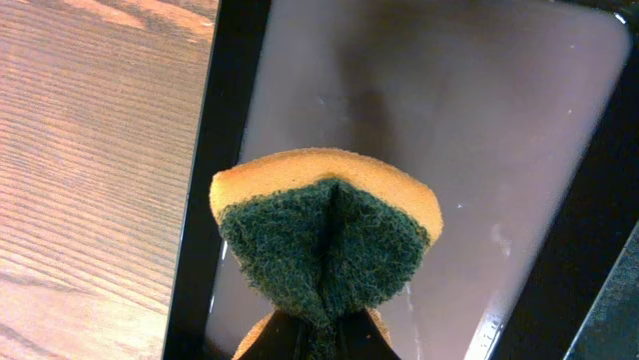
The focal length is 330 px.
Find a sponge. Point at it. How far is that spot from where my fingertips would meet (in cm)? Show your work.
Where the fingertips would meet: pixel (319, 295), depth ≈ 9.5 cm
Sponge: pixel (329, 219), depth ≈ 7.8 cm
Ahead = object depth - fingertip depth = 7.8 - 9.5 = -1.7 cm
Right of the fingertips ≈ 0.3 cm
Down from the fingertips ≈ -2.4 cm
Total distance = √(ahead² + right² + down²) = √((-1.7)² + 0.3² + (-2.4)²) = 3.0 cm
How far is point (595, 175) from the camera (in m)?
0.152
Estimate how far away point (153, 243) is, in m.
0.209
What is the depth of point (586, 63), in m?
0.152
